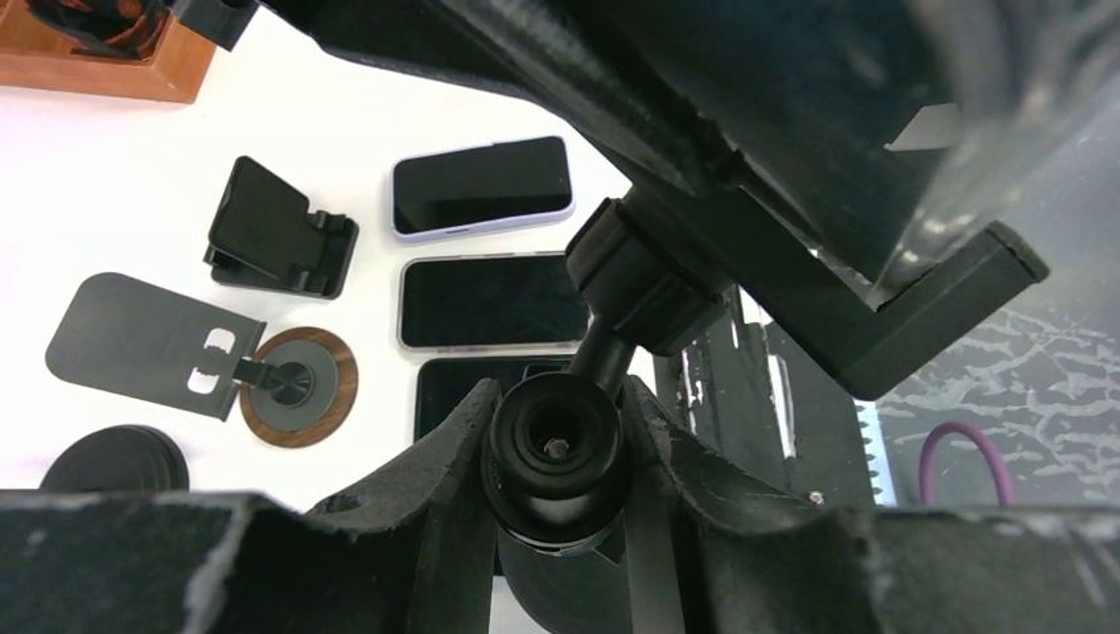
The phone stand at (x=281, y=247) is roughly 0.105 m across.
